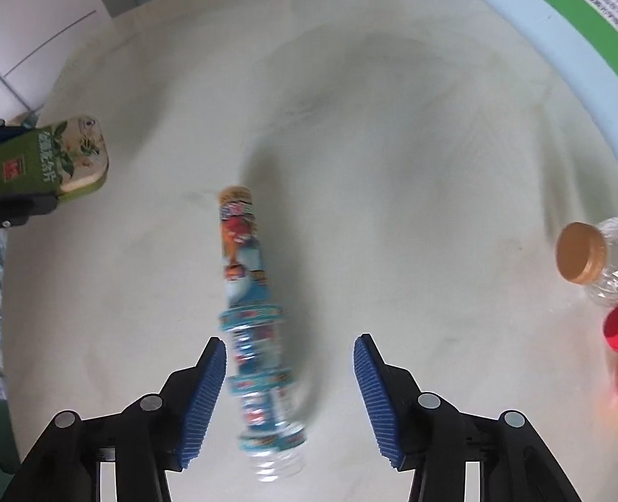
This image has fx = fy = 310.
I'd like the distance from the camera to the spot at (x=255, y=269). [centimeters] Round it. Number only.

15

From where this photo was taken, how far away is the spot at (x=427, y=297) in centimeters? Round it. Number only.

16

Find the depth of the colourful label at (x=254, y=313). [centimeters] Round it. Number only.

14

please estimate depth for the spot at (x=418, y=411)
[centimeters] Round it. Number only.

7

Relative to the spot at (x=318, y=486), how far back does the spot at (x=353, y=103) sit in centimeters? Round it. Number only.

8

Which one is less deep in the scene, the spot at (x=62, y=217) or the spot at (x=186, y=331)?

spot at (x=186, y=331)

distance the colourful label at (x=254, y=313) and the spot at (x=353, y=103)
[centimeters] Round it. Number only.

16

